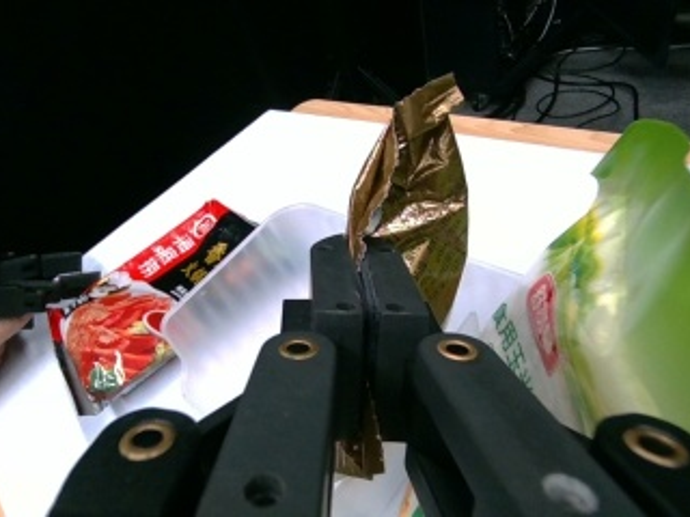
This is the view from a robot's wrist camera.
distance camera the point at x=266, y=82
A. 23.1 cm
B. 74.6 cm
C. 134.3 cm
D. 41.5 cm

C

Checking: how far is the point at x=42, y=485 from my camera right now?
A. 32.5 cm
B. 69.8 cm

A

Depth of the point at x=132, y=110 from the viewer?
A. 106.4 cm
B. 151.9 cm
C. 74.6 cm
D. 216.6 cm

A

